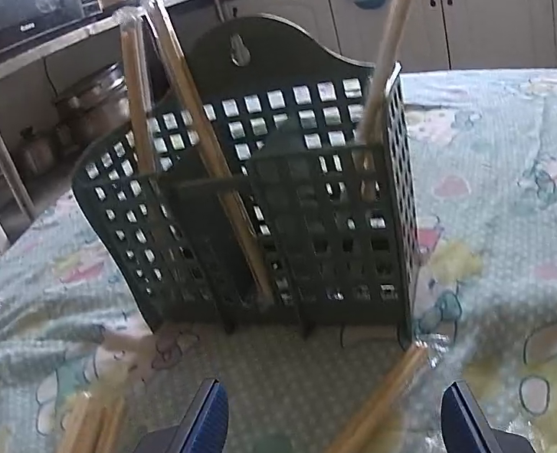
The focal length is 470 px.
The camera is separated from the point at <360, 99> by 24.7 centimeters.
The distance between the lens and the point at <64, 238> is 46.7 centimeters.
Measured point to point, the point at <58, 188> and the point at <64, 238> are 72.2 centimeters apart.
